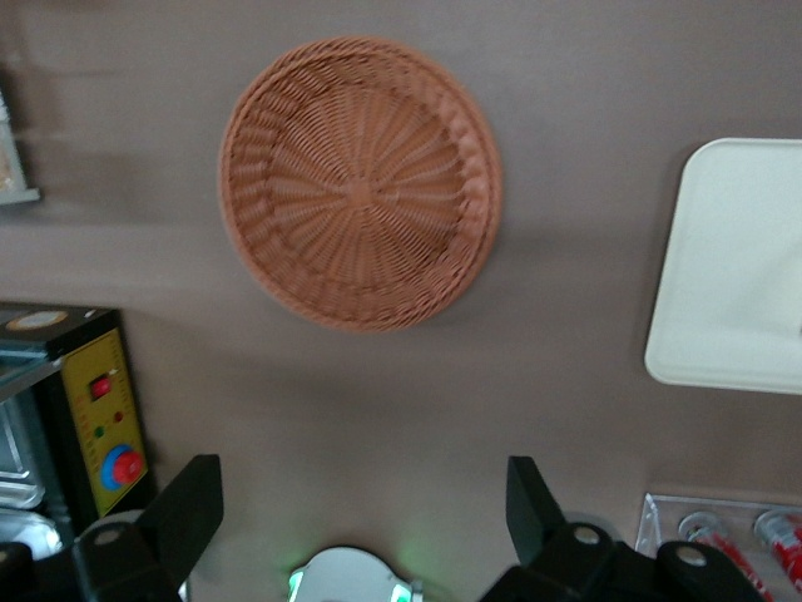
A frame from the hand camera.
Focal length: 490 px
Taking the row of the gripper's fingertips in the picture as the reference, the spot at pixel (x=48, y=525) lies below it.
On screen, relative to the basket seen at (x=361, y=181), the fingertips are lower.
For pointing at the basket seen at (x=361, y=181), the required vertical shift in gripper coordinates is up.
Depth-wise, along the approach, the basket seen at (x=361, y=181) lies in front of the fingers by 0.40 m.
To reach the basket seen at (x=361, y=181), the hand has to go left.
